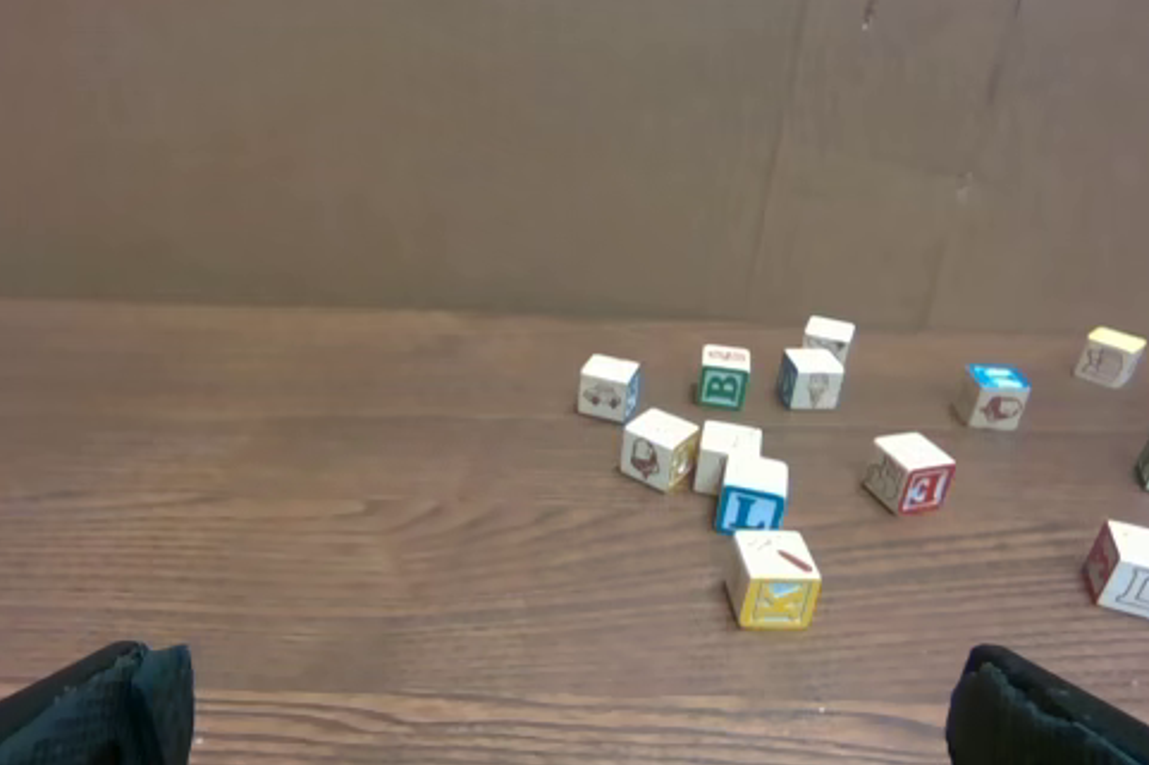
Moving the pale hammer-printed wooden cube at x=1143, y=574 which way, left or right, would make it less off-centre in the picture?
left

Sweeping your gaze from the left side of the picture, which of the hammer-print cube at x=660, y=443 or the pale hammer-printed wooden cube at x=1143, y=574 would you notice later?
the pale hammer-printed wooden cube

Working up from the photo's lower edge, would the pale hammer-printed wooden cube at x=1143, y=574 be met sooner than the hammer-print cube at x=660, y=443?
yes

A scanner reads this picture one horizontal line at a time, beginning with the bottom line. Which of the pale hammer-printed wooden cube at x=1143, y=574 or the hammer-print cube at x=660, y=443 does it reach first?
the pale hammer-printed wooden cube

